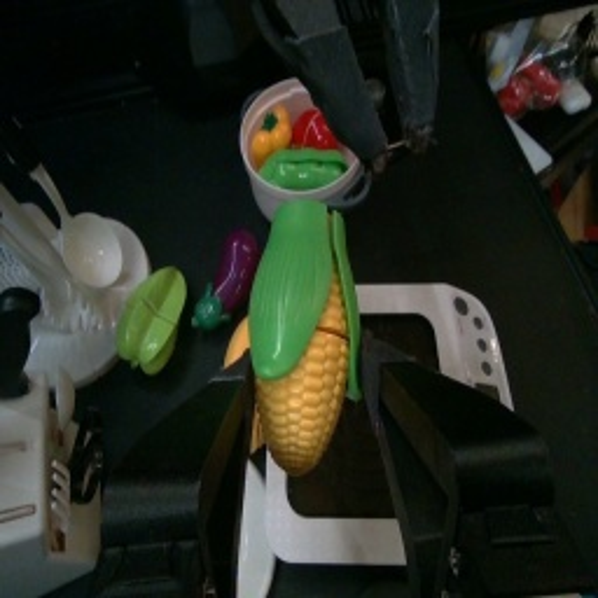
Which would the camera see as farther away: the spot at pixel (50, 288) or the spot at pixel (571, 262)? The spot at pixel (571, 262).
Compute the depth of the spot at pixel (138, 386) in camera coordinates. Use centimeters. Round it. 31 centimetres.
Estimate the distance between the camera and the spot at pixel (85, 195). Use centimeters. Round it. 40 centimetres.
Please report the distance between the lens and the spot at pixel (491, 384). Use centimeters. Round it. 28 centimetres.
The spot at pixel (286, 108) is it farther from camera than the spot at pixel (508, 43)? Nope.
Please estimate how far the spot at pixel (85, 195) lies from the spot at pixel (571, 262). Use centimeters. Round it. 50 centimetres.
